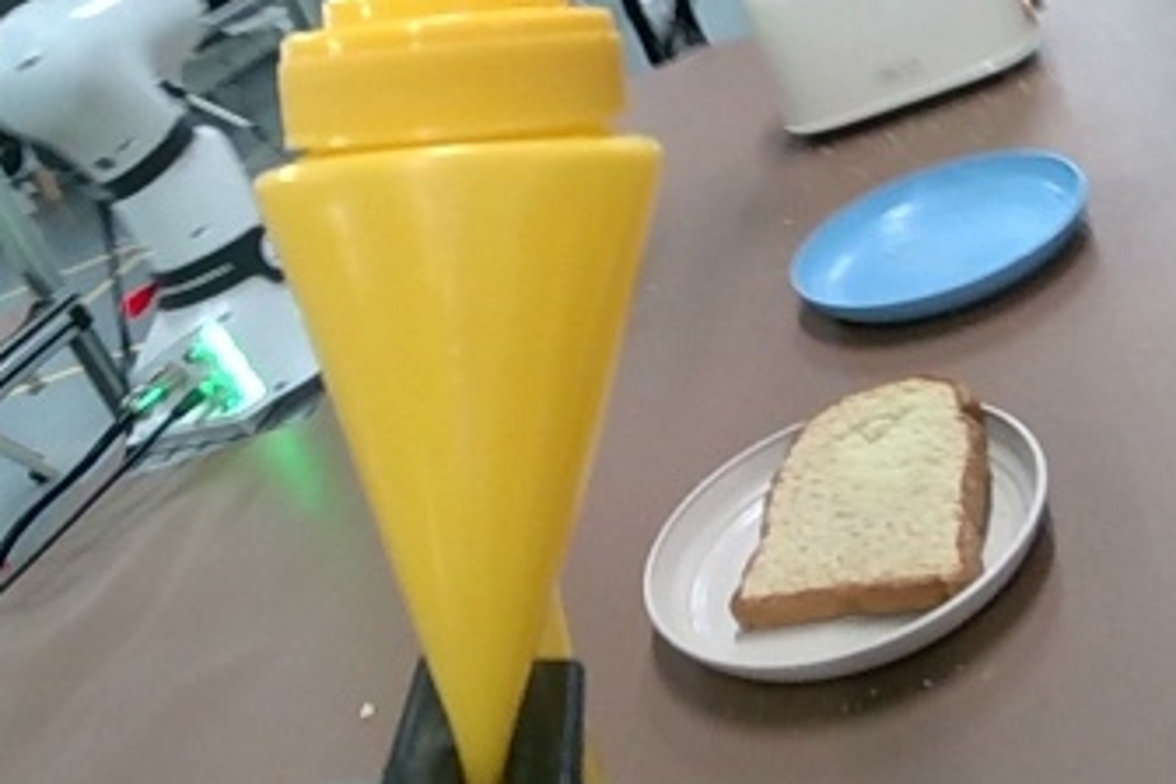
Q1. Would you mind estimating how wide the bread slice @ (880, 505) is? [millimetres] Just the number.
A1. 107

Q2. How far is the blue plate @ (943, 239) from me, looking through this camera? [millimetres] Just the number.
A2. 902

